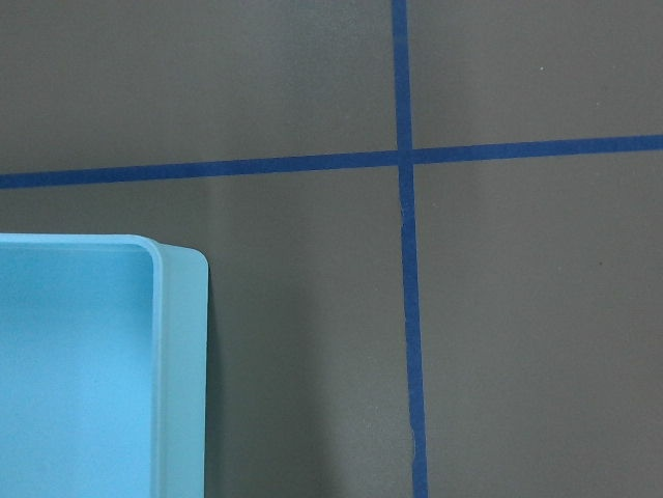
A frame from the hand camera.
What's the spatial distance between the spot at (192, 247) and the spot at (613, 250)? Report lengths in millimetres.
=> Straight line: 290 mm.
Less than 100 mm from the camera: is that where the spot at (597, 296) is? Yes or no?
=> No.
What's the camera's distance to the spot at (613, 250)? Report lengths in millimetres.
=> It's about 324 mm away.
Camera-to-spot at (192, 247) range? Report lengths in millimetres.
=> Maybe 337 mm.
